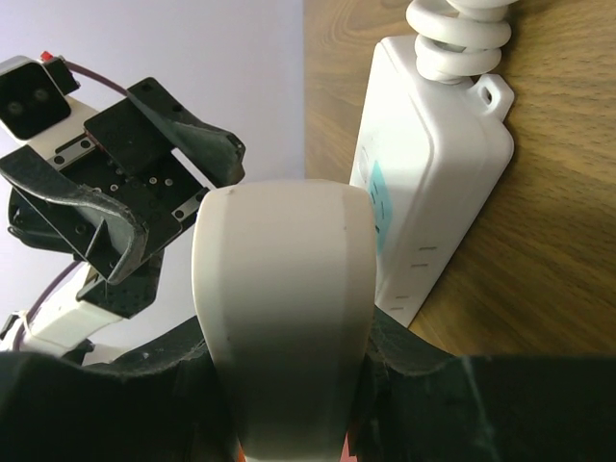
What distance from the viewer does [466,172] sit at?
0.128 metres

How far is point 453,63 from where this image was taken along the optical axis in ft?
0.407

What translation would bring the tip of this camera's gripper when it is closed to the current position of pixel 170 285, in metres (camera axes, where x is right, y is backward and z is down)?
(-0.297, -0.676, 0.093)

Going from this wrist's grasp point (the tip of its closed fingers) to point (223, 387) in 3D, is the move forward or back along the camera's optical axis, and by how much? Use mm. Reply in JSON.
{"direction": "back", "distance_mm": 67}

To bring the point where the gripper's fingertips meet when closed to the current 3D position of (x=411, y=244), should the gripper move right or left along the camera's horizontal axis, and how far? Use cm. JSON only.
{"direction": "right", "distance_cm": 4.8}

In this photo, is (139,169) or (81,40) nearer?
(139,169)

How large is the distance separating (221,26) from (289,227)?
68.5cm

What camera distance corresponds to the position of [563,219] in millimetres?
105

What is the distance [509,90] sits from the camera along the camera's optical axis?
12.3 centimetres

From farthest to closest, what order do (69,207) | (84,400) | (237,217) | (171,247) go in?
(171,247)
(69,207)
(237,217)
(84,400)

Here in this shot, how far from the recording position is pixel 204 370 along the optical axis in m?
0.076

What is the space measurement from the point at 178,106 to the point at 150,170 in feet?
0.166

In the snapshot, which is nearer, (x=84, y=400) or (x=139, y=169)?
(x=84, y=400)

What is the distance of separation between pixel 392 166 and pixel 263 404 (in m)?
0.108

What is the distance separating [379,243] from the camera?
0.592 feet

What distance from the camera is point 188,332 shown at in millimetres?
90

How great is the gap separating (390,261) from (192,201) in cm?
17.0

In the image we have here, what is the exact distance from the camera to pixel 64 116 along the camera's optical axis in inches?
10.75

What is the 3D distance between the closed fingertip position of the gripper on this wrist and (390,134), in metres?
0.072

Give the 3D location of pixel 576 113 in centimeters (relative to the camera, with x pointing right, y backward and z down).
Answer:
(7.0, -9.9, -3.2)

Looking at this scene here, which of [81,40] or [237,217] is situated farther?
[81,40]

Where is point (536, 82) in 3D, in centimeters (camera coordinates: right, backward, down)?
(6.8, -11.2, -4.5)

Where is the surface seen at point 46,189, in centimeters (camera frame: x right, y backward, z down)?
(-15.2, -21.7, -2.6)

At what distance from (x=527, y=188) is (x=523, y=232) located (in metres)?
0.014

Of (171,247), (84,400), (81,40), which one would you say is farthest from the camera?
(171,247)

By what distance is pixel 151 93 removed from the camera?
27.1 cm

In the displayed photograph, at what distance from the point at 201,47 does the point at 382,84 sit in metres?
0.594
